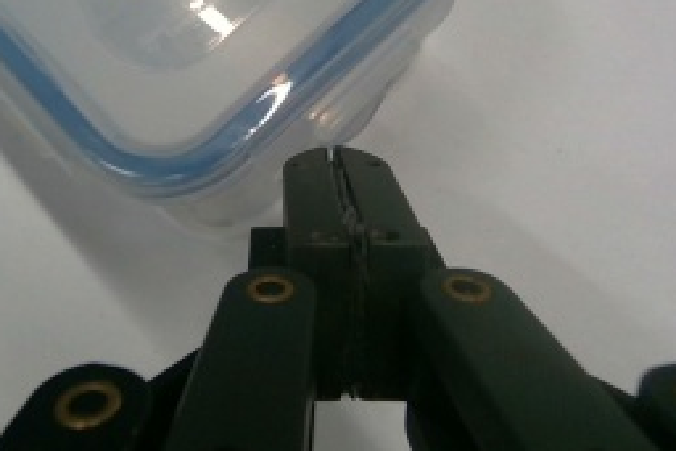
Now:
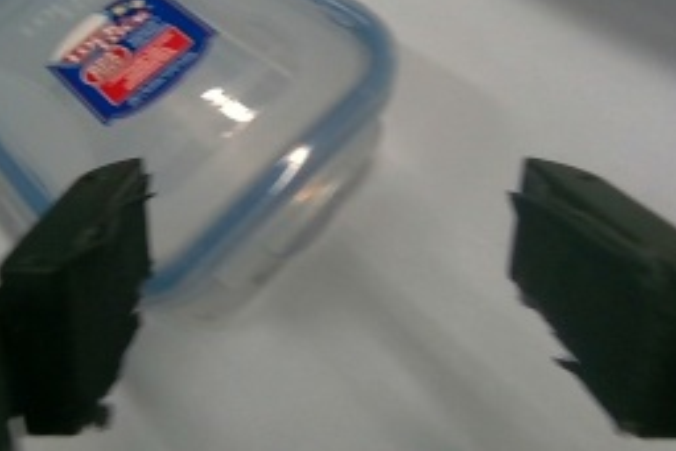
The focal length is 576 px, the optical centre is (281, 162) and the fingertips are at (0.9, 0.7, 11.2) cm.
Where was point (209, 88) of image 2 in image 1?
out of view
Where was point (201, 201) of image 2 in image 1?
[237, 74]
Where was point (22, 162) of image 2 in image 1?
[6, 25]
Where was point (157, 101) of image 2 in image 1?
out of view
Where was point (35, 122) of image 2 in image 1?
out of view
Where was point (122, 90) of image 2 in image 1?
out of view
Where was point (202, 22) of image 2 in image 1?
out of view
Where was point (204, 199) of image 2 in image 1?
[241, 71]
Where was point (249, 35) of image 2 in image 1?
out of view
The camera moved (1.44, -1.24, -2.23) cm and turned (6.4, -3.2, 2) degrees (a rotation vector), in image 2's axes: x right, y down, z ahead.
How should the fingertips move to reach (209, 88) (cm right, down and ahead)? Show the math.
Same point in image 1: out of view, so can't triangulate
Depth ≈ 13.6 cm
Right of the camera = (x − centre x) × depth ÷ focal length = (209 − 281) × 13.6 ÷ 576 = -1.7 cm
Down from the camera = (y − centre y) × depth ÷ focal length = (88 − 162) × 13.6 ÷ 576 = -1.7 cm
From the fingertips = (right, down, depth) − fingertips = (-1.7, -1.7, 13.6) − (0.9, 0.7, 11.2) = (-2.6, -2.4, 2.4) cm
Between the fingers? no
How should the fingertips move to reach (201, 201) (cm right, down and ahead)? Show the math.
Same point in image 1: (237, 74)
Lens distortion: small
Corrected for the turn = (237, 74) rotated by (-6.4, 3.2, -2) degrees = (268, 140)
Parallax in x = 268 − 201 = 67 px
Pixels from centre = 268 − 281 = -13 px
Depth = (focal length × move right − pixels from centre × move ahead) ÷ parallax = (576 × 1.44 − (-13) × (-2.23)) ÷ 67 = (829.44 − 28.99) ÷ 67 = 800.45 ÷ 67 = 11.9 cm
Right of the camera = (x − centre x) × depth ÷ focal length = (201 − 281) × 11.9 ÷ 576 = -1.7 cm
Down from the camera = (y − centre y) × depth ÷ focal length = (201 − 162) × 11.9 ÷ 576 = 0.8 cm
From the fingertips = (right, down, depth) − fingertips = (-1.7, 0.8, 11.9) − (0.9, 0.7, 11.2) = (-2.6, 0.1, 0.7) cm
Between the fingers? maybe
